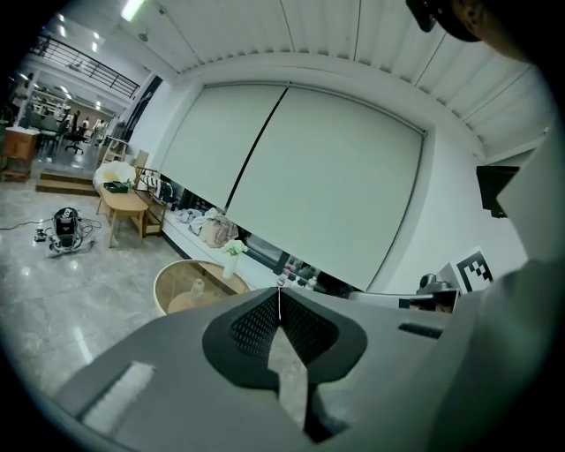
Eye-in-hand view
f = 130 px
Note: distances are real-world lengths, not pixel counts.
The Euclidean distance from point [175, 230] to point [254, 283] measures 1.26 m.
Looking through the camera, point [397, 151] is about 1.05 m away.
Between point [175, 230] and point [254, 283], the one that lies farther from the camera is point [175, 230].
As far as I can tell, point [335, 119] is 1.20 m from the camera.
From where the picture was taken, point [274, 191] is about 1.37 m away.
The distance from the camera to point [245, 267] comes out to 1.30 m.
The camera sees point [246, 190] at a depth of 1.44 m.
